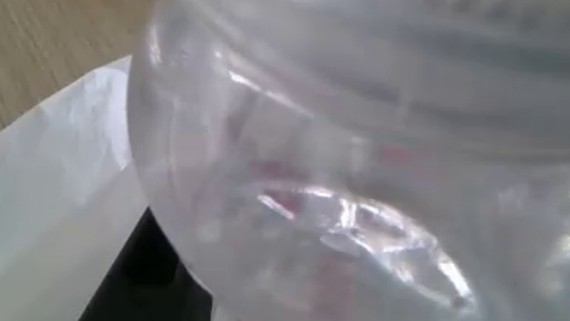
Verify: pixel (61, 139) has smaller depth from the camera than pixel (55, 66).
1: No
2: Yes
2: Yes
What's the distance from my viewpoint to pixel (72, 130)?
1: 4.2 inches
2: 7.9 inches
2: 7.9 inches
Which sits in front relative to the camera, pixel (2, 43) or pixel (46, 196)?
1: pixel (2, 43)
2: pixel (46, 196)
2: pixel (46, 196)
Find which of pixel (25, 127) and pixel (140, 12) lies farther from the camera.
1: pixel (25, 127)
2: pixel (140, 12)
2: pixel (140, 12)
